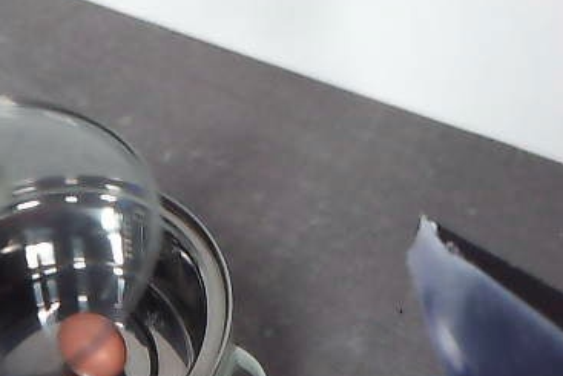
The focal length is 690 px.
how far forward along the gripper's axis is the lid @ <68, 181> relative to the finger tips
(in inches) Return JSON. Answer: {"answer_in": 14.6}
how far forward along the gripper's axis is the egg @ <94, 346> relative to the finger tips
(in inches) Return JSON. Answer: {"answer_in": 12.0}
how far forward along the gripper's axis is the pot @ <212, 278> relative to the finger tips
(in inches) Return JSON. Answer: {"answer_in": 11.7}
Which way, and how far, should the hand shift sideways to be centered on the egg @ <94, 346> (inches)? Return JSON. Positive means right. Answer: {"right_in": -3.0}
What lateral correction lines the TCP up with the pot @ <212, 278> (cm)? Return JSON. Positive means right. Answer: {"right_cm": 1.2}
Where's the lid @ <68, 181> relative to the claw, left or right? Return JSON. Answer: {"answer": "left"}
